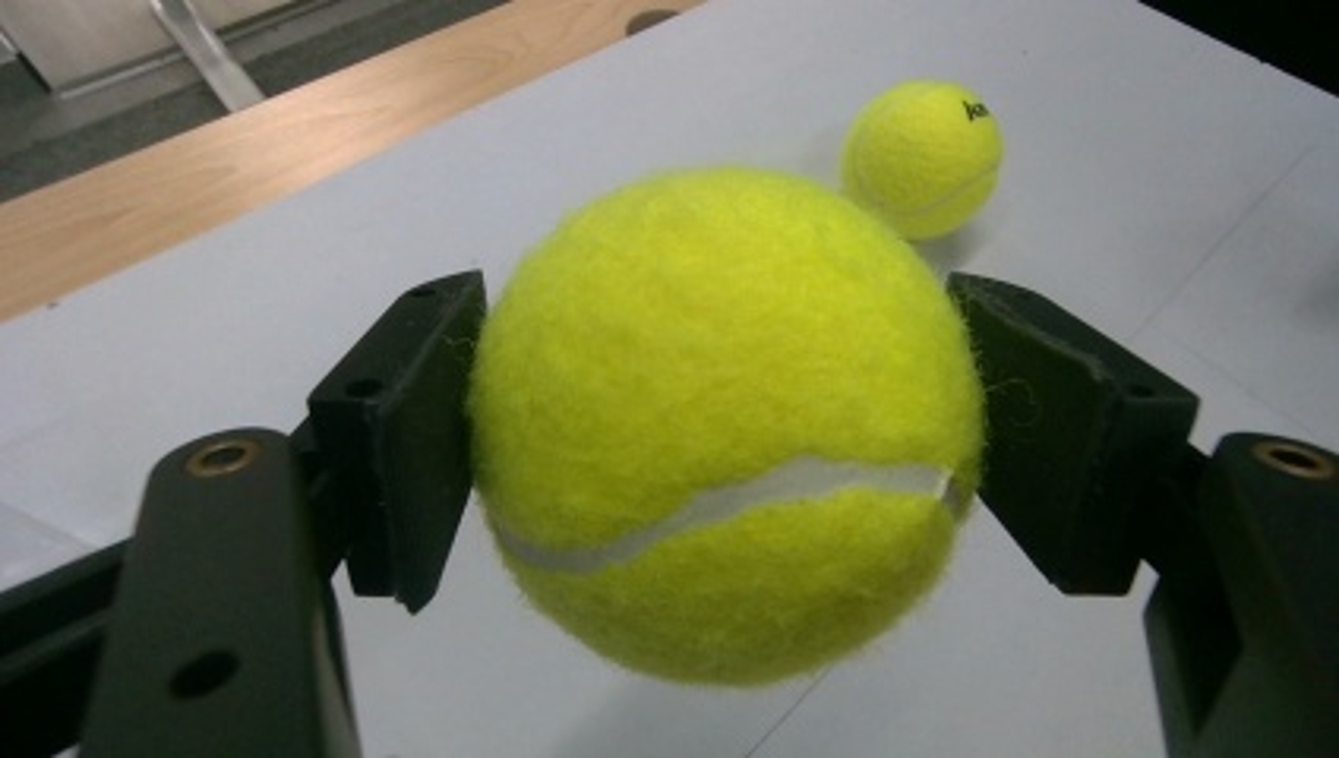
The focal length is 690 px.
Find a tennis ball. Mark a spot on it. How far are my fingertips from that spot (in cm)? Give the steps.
Where the fingertips would meet: pixel (699, 349), depth ~ 10.8 cm
Tennis ball: pixel (923, 150), depth ~ 27.0 cm
Ahead = object depth - fingertip depth = 27.0 - 10.8 = 16.2 cm
Right of the fingertips ~ 9.6 cm
Down from the fingertips ~ -8.6 cm
Distance = sqrt(ahead**2 + right**2 + down**2) = sqrt(16.2**2 + 9.6**2 + (-8.6)**2) = 20.7 cm
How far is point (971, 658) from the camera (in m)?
0.221
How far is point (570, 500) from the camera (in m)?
0.081
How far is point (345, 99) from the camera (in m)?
0.385
